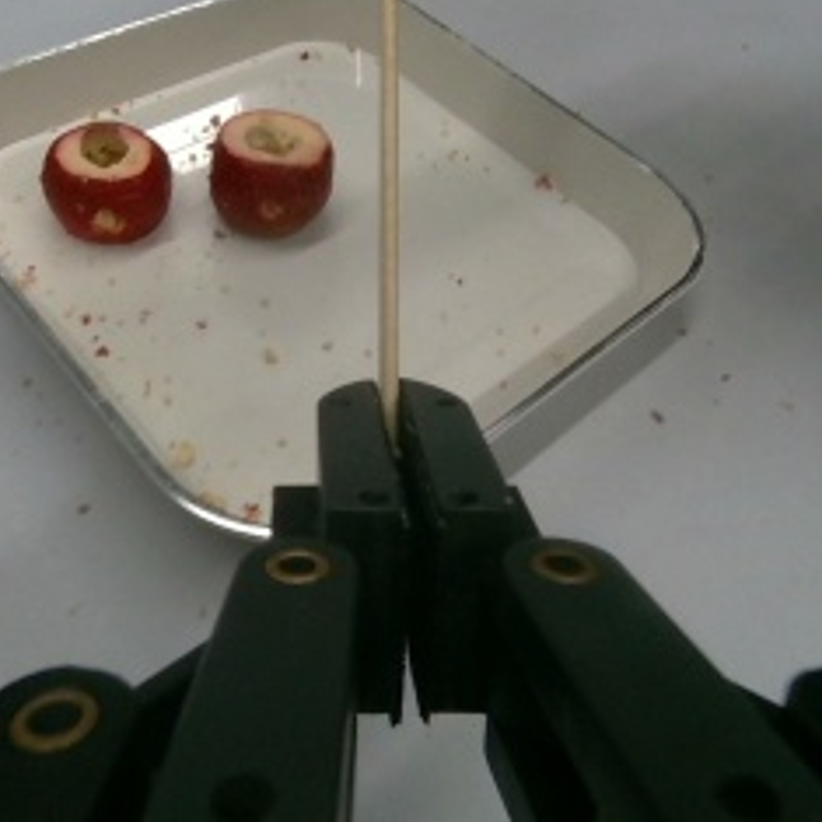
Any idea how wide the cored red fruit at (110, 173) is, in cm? 2.8 centimeters.
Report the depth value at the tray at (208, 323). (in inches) 6.7 inches.
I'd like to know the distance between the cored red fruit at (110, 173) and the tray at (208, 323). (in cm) 4.0 centimeters.
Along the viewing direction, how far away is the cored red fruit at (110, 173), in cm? 16.9 centimeters.
